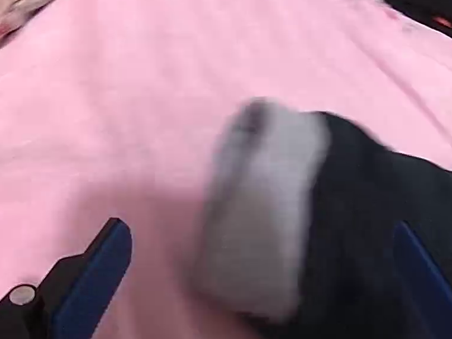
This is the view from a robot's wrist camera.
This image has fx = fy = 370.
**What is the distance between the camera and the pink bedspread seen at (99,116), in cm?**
~20.9 centimetres

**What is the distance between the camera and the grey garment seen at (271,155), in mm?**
~171 millimetres

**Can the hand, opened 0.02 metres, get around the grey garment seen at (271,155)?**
No

